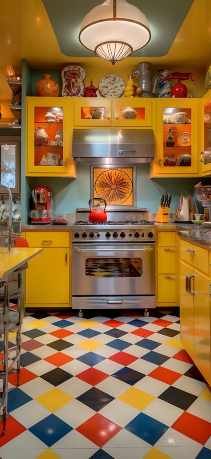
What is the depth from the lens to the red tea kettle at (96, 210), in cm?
350.0
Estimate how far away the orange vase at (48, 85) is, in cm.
359.0
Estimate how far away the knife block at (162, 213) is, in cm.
353.3
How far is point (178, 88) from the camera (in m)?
3.670
